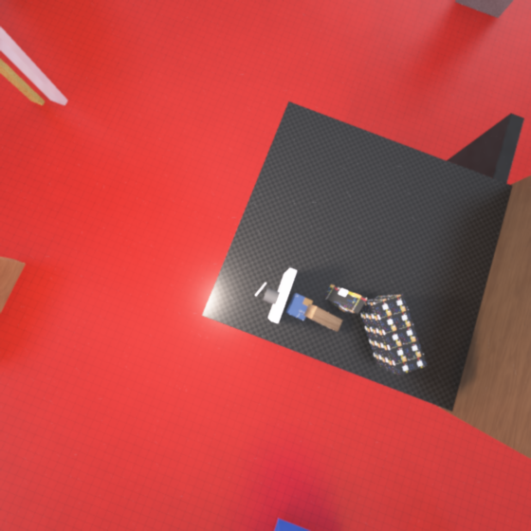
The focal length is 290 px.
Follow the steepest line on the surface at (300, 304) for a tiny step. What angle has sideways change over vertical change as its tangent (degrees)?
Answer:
90
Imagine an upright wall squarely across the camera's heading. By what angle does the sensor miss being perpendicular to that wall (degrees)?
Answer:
8
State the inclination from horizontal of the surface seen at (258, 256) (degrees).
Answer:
0
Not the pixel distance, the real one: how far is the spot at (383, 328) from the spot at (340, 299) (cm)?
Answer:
17.5
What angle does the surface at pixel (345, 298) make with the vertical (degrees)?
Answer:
36
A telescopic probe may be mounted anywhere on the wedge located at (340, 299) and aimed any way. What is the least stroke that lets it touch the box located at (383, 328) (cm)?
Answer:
2.0
